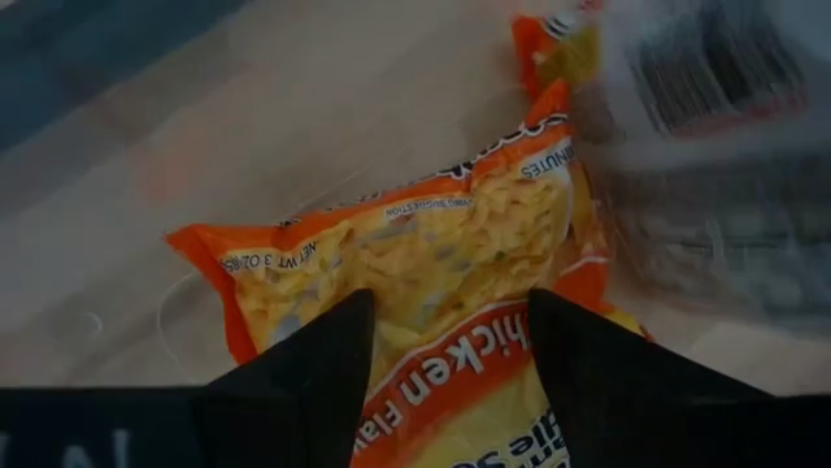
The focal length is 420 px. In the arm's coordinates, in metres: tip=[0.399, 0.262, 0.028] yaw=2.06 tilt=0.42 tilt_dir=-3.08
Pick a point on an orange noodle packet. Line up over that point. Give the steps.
Orange noodle packet: at (442, 281)
Where the gripper would land: (457, 311)
Offset right in the image ≈ -0.006 m
Offset up in the image ≈ 0.009 m
Image right, in the arm's axes = (cos(yaw), sin(yaw)) = (cos(2.06), sin(2.06)) = (-0.470, 0.883)
Image up, in the arm's axes = (-sin(yaw), cos(yaw)) = (-0.883, -0.470)
Move = offset right × image right + offset up × image up = -0.006 × (-0.470, 0.883) + 0.009 × (-0.883, -0.470) = (-0.005, -0.010) m
Goal = tip + move = (0.399, 0.262) + (-0.005, -0.010) = (0.394, 0.252) m
Length of the move = √((-0.005)² + (-0.010)²) = 0.011 m
Lined up before the move (within 0.02 m)? 0.011 < 0.02, so yes
